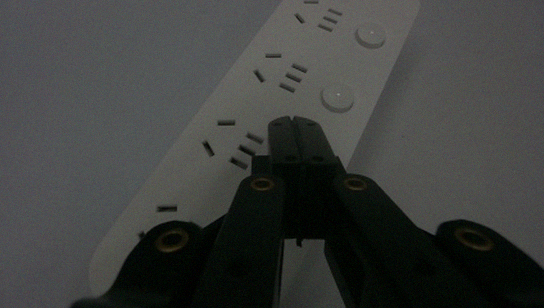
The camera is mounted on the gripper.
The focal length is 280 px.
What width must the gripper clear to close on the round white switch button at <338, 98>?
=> 0.015 m
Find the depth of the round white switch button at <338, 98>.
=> 0.126 m
